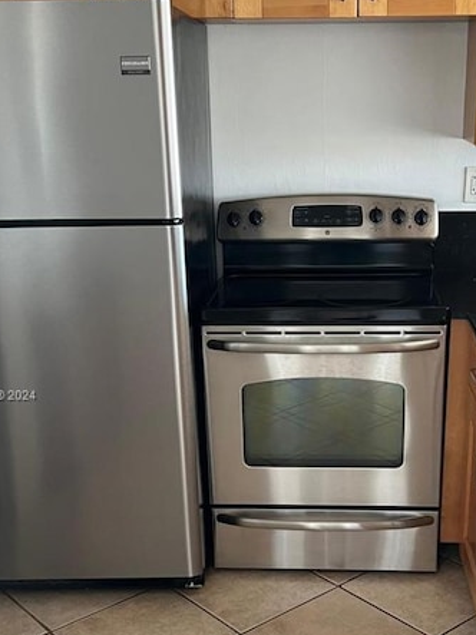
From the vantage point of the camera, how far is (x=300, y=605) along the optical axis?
2.64 metres

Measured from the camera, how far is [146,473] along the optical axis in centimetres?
262

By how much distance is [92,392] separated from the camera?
2.58 metres

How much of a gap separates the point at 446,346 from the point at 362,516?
591mm

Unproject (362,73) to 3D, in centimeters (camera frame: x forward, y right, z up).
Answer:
(298, 40, 78)

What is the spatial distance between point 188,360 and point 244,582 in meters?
0.76

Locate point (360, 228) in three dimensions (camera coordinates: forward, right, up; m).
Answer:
(2.93, 0.40, 0.28)

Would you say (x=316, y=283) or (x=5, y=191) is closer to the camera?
(x=5, y=191)

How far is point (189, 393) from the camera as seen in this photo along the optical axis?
2609 millimetres

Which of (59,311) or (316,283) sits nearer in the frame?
(59,311)

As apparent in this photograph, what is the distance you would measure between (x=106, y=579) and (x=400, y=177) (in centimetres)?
160

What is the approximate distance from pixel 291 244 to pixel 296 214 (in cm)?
13

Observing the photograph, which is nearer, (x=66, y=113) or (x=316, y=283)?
(x=66, y=113)

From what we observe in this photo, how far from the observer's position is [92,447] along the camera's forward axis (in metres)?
2.61

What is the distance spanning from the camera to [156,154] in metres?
2.42

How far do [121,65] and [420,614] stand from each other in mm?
1723

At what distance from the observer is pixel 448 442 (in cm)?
269

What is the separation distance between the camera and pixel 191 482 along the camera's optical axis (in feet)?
8.71

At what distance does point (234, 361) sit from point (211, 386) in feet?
0.34

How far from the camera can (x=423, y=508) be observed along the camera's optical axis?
2697 millimetres

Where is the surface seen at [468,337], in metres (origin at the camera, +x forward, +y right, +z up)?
(2.58, 0.66, -0.06)
